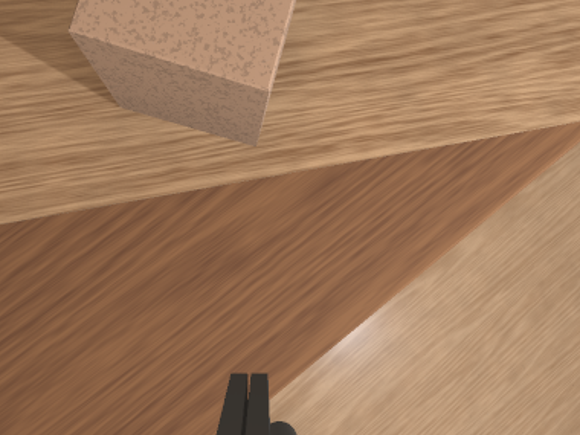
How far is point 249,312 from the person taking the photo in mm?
230

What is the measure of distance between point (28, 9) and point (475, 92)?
248mm

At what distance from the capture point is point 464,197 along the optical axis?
0.834ft

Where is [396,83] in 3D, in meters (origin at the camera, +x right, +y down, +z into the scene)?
(0.060, -0.076, 0.254)

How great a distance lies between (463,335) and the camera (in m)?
1.11

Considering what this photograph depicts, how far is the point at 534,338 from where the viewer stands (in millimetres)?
1139

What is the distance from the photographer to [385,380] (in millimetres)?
1073

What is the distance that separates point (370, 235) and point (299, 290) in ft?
0.16

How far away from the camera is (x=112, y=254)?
0.22 m

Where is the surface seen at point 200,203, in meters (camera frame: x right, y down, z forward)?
(-0.047, -0.007, 0.233)

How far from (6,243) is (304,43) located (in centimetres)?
18.8

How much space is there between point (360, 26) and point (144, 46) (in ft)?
0.47

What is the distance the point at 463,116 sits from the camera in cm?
25.8

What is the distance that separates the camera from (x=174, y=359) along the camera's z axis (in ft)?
0.73
